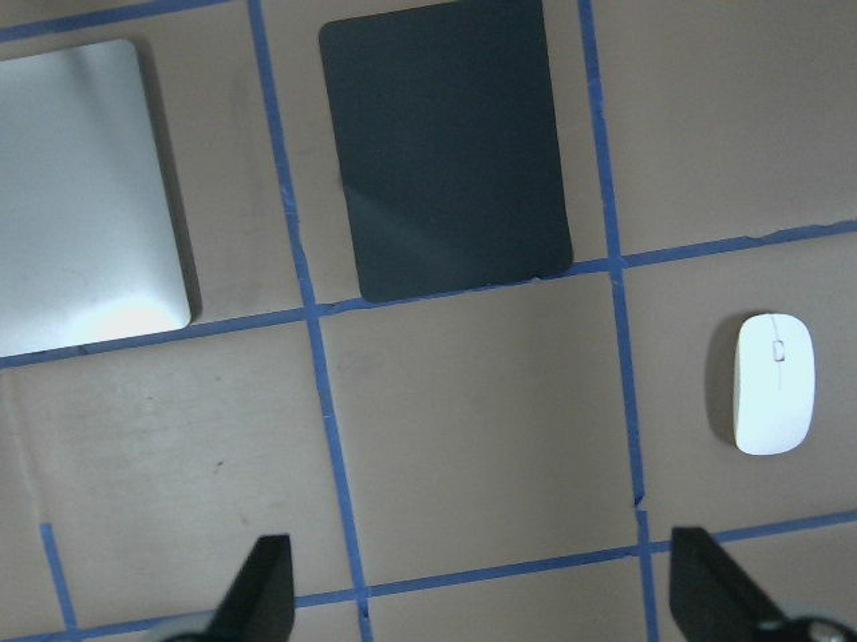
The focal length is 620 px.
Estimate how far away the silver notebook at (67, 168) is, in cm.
45.3
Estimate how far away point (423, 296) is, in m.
0.479
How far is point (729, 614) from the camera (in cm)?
11.6
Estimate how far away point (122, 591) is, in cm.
51.4
